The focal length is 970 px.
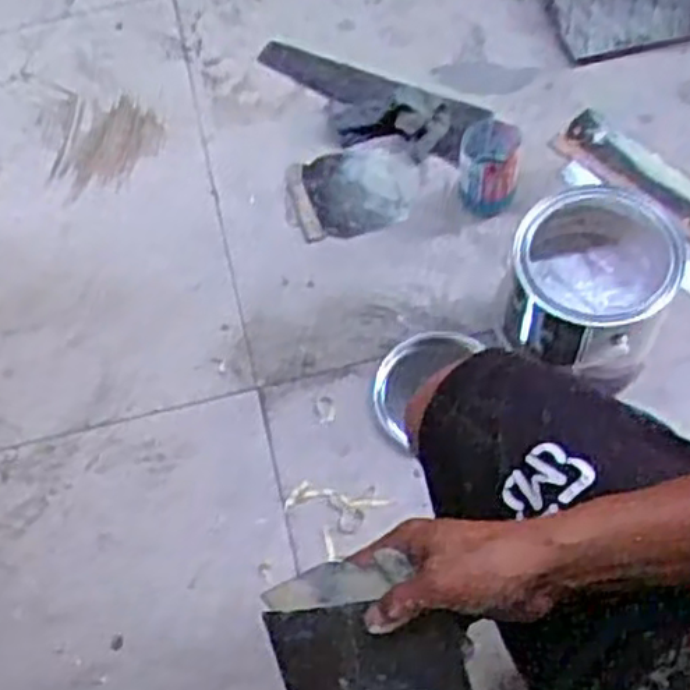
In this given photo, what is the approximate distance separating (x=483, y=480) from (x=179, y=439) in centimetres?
45.3

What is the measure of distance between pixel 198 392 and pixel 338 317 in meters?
0.166

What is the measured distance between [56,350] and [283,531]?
1.040ft

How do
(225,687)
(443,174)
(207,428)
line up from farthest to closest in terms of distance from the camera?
(443,174) → (207,428) → (225,687)

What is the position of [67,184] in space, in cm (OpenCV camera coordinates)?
(-31.7, -18.2, 112.1)

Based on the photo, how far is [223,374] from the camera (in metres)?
1.003

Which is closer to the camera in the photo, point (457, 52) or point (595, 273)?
point (595, 273)

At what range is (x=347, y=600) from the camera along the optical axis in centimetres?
56.4

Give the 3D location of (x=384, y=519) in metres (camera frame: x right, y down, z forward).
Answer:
(0.037, 0.167, 0.916)

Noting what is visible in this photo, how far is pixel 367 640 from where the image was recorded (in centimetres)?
56.6

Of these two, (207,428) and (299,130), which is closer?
(207,428)

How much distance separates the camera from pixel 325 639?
0.574 metres

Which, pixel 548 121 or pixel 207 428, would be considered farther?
pixel 548 121

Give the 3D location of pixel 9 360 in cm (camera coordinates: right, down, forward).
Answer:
(-35.3, 1.6, 101.2)

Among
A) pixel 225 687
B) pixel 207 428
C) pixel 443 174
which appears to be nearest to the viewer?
pixel 225 687

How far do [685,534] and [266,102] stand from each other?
2.649 feet

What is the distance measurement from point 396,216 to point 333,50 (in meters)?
0.235

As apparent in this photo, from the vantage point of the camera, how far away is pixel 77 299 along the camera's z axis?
1.042 meters

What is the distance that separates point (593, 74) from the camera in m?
1.144

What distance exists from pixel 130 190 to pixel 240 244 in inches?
6.01

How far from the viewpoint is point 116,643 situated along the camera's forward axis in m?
0.872

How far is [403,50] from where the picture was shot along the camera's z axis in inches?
46.89

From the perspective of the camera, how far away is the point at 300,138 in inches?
44.02
